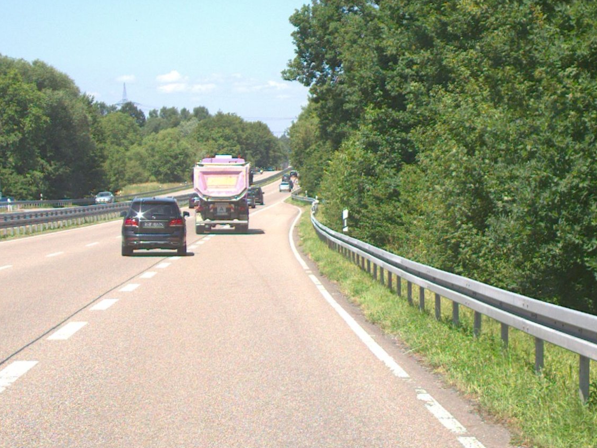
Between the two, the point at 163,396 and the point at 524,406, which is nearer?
the point at 524,406

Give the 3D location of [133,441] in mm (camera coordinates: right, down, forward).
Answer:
(-1077, 1414, 11900)

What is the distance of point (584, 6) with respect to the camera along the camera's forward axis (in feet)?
75.5

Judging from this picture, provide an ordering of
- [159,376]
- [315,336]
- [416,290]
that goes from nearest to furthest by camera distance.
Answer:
[159,376] < [315,336] < [416,290]

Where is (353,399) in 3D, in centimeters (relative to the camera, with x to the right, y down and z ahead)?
(44, 140, 1465)

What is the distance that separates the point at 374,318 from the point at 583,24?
16.2 feet

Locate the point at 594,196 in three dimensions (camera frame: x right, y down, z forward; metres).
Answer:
(3.55, -0.32, 22.03)

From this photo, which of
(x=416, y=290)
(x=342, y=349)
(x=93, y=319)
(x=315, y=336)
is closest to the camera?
(x=342, y=349)

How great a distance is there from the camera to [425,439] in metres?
12.2

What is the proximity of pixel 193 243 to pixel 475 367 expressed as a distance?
37.2 meters

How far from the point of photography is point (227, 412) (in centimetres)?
1356

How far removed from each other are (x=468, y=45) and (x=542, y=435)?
2289 centimetres

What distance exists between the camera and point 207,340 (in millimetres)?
20785

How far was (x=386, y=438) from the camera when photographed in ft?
40.2

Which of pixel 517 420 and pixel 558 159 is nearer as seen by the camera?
pixel 517 420

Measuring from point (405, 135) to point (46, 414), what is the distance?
1595 inches

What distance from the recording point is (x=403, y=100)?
55.1 metres

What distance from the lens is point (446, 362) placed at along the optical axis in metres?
17.4

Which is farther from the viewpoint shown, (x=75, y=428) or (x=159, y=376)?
(x=159, y=376)

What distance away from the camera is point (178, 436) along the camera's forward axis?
12.3m

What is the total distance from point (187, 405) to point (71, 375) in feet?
8.55

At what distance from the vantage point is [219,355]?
18.7 metres

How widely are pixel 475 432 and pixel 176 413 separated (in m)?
2.33
